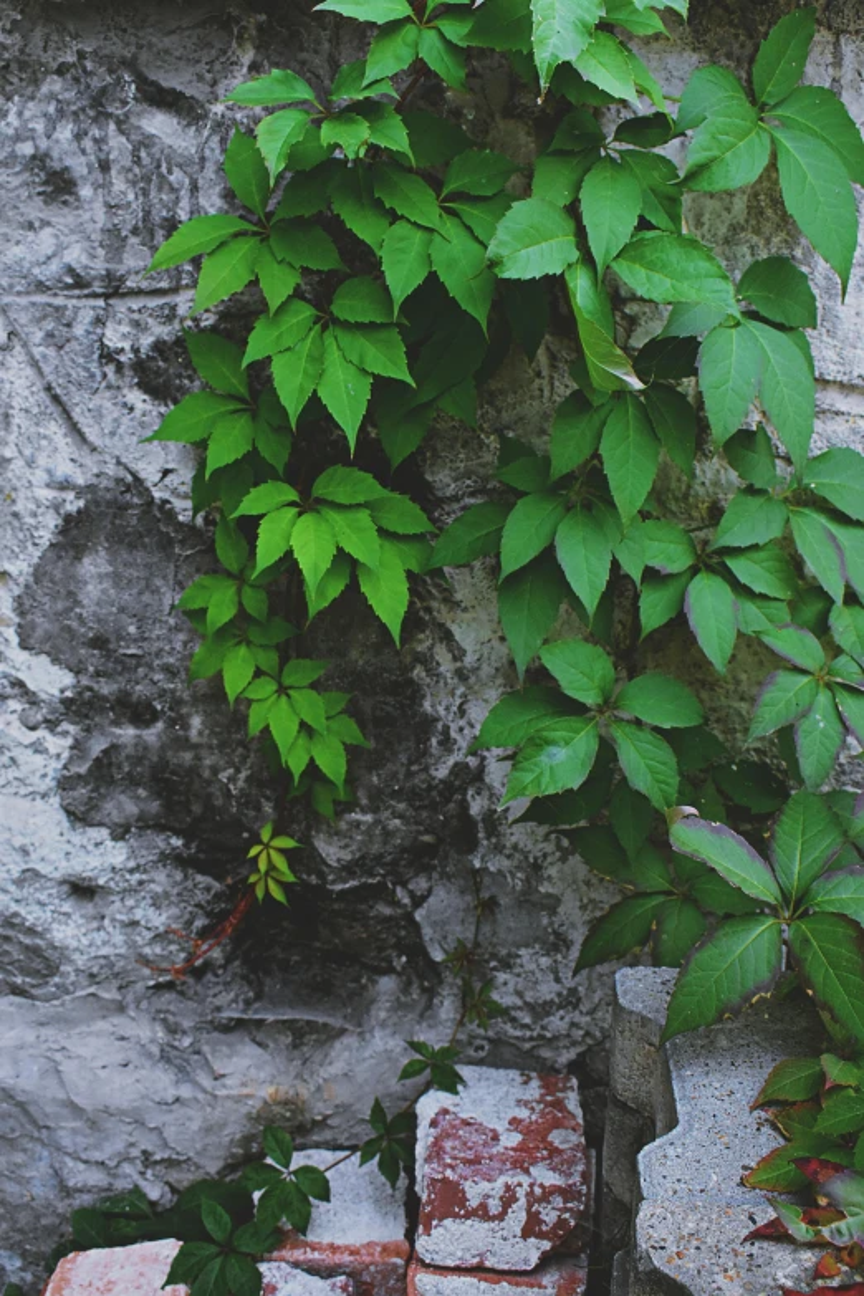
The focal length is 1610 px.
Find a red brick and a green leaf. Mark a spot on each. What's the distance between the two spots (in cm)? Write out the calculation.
Red brick: pixel (500, 1171), depth ≈ 98.2 cm
Green leaf: pixel (818, 197), depth ≈ 87.2 cm
Offset in the image plane ≈ 58.6 cm
Depth offset = 98.2 - 87.2 = 11.0 cm
Straight-line distance = sqrt(offset in the image plane^2 + depth offset^2) = sqrt(58.6^2 + 11.0^2) = 59.6 cm
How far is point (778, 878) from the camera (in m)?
0.827
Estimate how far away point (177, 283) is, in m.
0.988
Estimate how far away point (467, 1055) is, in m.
1.082
